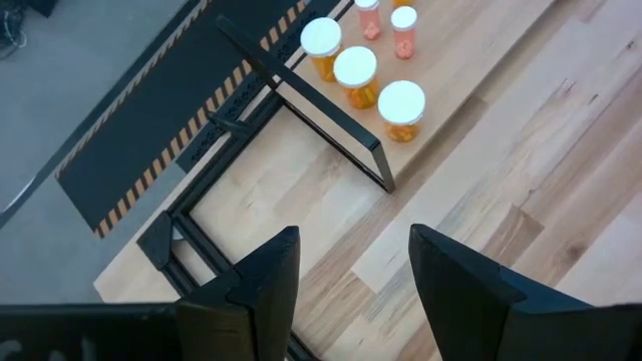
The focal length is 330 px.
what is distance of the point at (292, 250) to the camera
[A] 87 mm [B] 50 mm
[A]
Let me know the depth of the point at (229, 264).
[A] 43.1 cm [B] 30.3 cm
[A]
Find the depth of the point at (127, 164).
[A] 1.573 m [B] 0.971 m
[A]
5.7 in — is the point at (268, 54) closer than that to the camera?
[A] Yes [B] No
[B]
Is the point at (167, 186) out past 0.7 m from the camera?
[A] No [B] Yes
[B]
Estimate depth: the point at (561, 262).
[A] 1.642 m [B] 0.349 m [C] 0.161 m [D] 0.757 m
[B]
